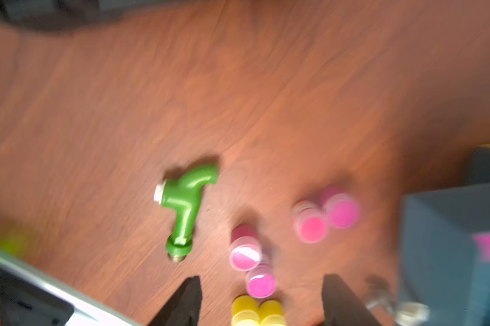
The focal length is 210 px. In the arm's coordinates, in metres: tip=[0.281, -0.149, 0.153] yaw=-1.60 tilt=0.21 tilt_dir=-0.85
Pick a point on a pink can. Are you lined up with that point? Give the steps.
Pink can: at (246, 249)
Where the gripper would land: (243, 165)
Error right in the image ≈ -0.002 m
Error up in the image ≈ -0.075 m
Image right, in the arm's axes = (cos(yaw), sin(yaw)) = (cos(-1.60), sin(-1.60)) = (-0.029, -1.000)
Image up, in the arm's axes = (-sin(yaw), cos(yaw)) = (1.000, -0.029)
Move = error right × image right + error up × image up = -0.002 × (-0.029, -1.000) + (-0.075) × (1.000, -0.029) = (-0.075, 0.004) m
New position = tip + move = (0.281, -0.149) + (-0.075, 0.004) = (0.206, -0.145) m
Distance to move = √((-0.075)² + 0.004²) = 0.075 m
Lined up (within 0.02 m)? 0.075 ≥ 0.02, so no
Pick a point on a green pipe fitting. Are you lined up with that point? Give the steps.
Green pipe fitting: at (178, 194)
Where the gripper would land: (243, 165)
Error right in the image ≈ -0.065 m
Error up in the image ≈ -0.018 m
Image right, in the arm's axes = (cos(yaw), sin(yaw)) = (cos(-1.60), sin(-1.60)) = (-0.029, -1.000)
Image up, in the arm's axes = (-sin(yaw), cos(yaw)) = (1.000, -0.029)
Move = error right × image right + error up × image up = -0.065 × (-0.029, -1.000) + (-0.018) × (1.000, -0.029) = (-0.016, 0.066) m
New position = tip + move = (0.281, -0.149) + (-0.016, 0.066) = (0.265, -0.083) m
Distance to move = √((-0.016)² + 0.066²) = 0.068 m
Lined up (within 0.02 m)? 0.068 ≥ 0.02, so no
